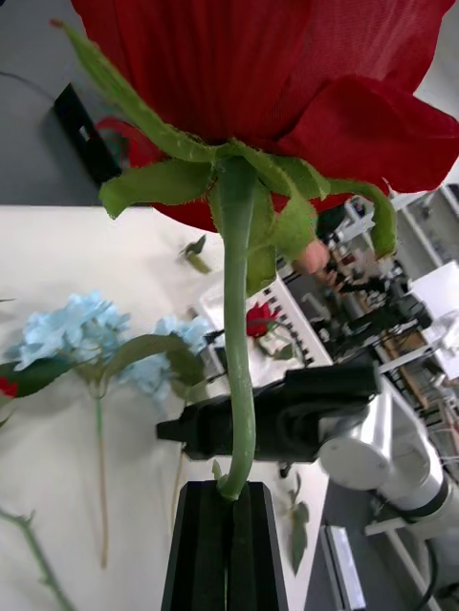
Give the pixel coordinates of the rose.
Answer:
(269,85)

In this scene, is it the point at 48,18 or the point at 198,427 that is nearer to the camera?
the point at 198,427

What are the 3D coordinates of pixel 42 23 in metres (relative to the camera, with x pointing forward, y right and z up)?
(2.539, -1.265, 1.940)

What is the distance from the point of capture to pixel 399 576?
250.4cm

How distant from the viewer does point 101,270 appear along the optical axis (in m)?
0.591

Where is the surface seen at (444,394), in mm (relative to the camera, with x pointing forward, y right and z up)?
(3351, 1951, -804)

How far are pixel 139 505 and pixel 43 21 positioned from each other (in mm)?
3270

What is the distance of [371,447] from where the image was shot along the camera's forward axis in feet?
0.970

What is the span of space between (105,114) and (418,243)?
3.979 metres

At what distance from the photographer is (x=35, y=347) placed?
36.7 cm

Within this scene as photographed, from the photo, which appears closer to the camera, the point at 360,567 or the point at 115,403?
the point at 115,403

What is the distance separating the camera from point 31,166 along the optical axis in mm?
1752

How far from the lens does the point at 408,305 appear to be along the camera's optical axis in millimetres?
1092

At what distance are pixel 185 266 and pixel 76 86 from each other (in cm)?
188.4

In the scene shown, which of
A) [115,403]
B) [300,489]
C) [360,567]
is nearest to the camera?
[115,403]

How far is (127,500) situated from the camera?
0.424 m

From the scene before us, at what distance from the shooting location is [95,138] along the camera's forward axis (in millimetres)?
2021

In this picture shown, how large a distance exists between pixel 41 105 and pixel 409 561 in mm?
3516
